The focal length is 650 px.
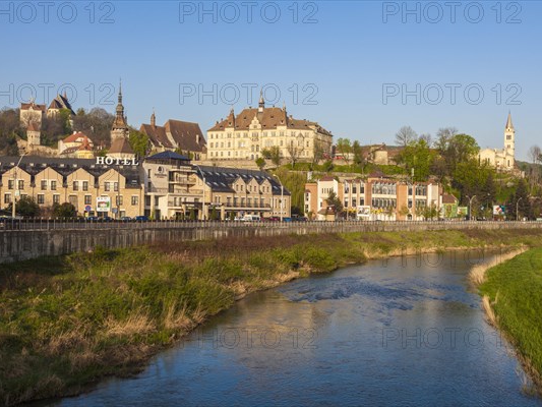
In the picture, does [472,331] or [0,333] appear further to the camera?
[472,331]

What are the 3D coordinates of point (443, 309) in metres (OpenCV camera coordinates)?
(11.09, 6.82, 41.72)

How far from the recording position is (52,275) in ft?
133

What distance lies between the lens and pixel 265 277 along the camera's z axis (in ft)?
167

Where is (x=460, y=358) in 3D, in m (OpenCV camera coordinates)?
(8.66, 7.10, 29.78)

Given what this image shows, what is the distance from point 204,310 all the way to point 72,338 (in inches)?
422

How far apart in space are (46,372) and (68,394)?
43.9 inches

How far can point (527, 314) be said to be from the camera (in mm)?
37236

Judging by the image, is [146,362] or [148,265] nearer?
[146,362]

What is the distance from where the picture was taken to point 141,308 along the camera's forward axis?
3178cm

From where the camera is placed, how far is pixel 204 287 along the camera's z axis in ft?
126

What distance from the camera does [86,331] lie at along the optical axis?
2789cm

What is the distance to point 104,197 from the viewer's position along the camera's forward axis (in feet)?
254

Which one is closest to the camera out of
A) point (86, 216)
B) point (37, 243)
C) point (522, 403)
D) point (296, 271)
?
point (522, 403)

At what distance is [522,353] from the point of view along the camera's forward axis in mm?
29819

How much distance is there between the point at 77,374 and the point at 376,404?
11.1 metres

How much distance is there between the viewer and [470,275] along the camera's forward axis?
58.4 meters

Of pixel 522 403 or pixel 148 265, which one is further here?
pixel 148 265

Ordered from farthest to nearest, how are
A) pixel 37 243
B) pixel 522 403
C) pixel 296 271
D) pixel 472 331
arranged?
pixel 296 271
pixel 37 243
pixel 472 331
pixel 522 403

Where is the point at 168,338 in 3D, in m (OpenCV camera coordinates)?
(-4.80, 6.30, 30.53)

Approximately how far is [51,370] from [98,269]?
1962 centimetres

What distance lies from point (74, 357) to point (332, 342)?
12.9 m

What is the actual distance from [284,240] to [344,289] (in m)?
18.8
